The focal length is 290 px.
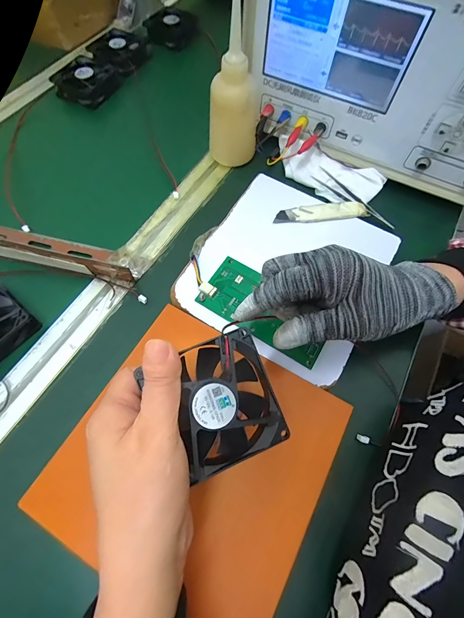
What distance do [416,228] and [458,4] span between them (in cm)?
23.1

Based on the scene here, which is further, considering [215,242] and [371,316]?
[215,242]

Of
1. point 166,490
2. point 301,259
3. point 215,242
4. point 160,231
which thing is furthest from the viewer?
point 215,242

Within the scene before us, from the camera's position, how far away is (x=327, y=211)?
0.354 m

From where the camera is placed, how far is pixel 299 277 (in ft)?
0.683

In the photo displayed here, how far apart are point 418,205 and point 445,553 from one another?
38.1 cm

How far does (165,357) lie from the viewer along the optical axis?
176 millimetres

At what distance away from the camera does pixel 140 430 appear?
0.523 feet

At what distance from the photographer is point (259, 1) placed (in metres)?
0.311

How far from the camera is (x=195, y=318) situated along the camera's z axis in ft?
0.982

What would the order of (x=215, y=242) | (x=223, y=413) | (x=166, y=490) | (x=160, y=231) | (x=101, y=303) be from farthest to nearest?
(x=215, y=242) > (x=160, y=231) > (x=101, y=303) > (x=223, y=413) > (x=166, y=490)

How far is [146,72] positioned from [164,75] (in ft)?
0.103

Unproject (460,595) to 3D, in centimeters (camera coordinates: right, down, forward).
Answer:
(11.5, 14.3, 14.8)

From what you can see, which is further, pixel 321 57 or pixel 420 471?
pixel 321 57

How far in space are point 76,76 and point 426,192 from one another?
53.7 cm

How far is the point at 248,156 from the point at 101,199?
281mm

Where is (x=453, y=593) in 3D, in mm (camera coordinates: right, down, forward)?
(112, 144, 149)

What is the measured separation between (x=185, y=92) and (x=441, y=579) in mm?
670

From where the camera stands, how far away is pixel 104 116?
477mm

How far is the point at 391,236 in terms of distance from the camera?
1.150 ft

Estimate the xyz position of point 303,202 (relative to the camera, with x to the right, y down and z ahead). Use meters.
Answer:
(0.092, -0.138, 0.380)

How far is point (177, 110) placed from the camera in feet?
1.690

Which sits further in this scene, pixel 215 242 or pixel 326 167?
pixel 215 242
